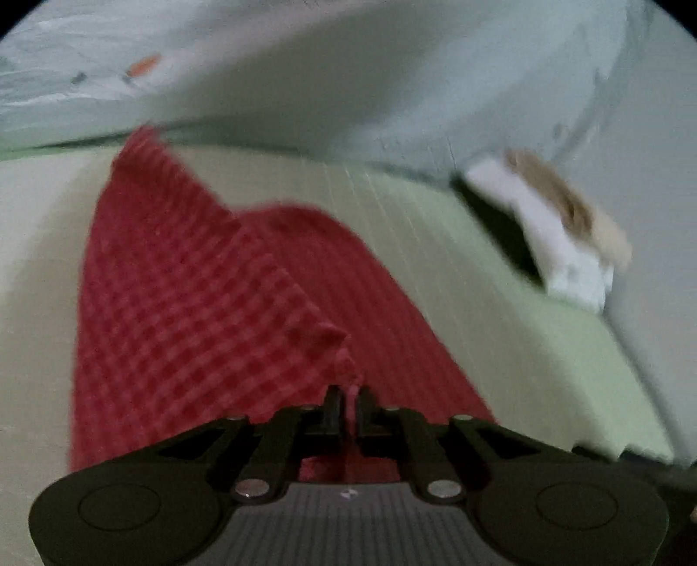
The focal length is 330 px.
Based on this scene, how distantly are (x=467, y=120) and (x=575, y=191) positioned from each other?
23.4 centimetres

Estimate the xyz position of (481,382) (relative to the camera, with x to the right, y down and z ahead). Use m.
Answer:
(0.124, 0.062, 0.288)

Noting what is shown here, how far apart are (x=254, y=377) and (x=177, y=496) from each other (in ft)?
0.480

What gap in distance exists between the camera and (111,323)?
186 mm

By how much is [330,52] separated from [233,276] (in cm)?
37.3

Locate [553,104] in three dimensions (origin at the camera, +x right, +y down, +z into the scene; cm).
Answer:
(41.5, -43.7, 46.2)

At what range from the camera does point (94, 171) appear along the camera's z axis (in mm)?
328

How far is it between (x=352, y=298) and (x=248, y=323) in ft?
0.315

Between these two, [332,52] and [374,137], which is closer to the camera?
[332,52]

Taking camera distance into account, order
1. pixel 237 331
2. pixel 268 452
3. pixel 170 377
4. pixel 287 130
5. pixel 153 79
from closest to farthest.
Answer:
pixel 268 452, pixel 170 377, pixel 237 331, pixel 153 79, pixel 287 130

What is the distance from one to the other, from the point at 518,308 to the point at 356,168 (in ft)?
1.154

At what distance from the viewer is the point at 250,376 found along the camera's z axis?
0.643ft

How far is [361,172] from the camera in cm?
51.8

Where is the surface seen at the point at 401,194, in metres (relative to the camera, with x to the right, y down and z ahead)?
(0.083, -0.203, 0.506)

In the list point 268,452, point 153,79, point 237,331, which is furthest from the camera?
point 153,79

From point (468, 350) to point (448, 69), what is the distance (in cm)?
44.6

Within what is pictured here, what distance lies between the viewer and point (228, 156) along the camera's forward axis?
0.434 meters

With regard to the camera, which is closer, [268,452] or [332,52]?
[268,452]

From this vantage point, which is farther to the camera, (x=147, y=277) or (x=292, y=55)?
(x=292, y=55)

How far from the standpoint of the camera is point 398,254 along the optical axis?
384mm

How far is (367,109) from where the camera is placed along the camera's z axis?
44.3 centimetres

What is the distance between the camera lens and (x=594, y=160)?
50.7cm

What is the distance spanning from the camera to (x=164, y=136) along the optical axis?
1.322 ft
